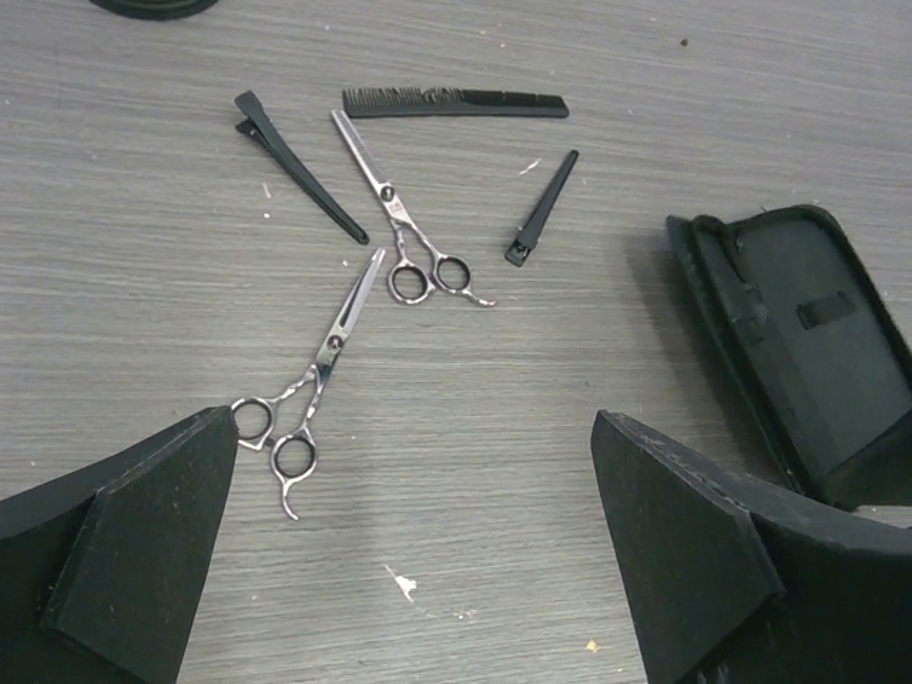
Q: find the forward offset of the black comb at (371, 103) from the fingertips along the tool axis
A: 31.6 cm
Q: Estimate the left/right move needed to align the gripper with the black comb at (371, 103).
A: 3.1 cm to the left
Q: Along the gripper's forward direction, how far do the fingertips have left to the slim black clip at (522, 248)?
A: 22.8 cm
Q: How close are the fingertips to the silver scissors at (403, 224), distance-wise?
A: 26.5 cm
